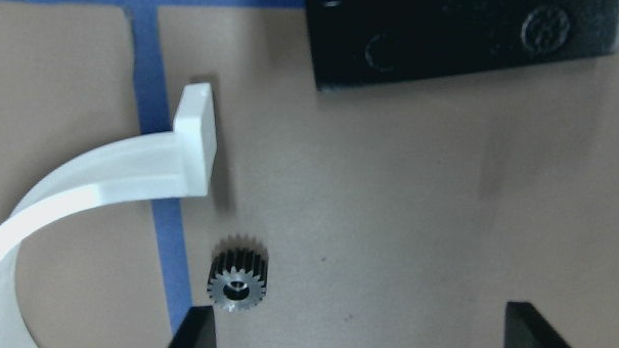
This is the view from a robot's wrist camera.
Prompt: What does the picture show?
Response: It shows a work surface with blue lines, a small dark gear, a white curved part and a black block.

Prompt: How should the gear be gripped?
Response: Grip it gently by its opposite sides, keeping it upright so it doesn't tip or roll.

Prompt: Say which of the white curved strip at [93, 184] and the small toothed gear at [236, 274] is closer to the gripper's fingertips.
Response: The small toothed gear.

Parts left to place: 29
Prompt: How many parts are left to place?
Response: 29 parts

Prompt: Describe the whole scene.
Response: A small dark toothed gear with a center hole stands on a plain greyish-brown surface marked with blue lines. A white curved part with a flat end reaches in from the left, and a black block with round recesses sits at the top. Dark tips, likely the gripper's, show at the bottom edge.

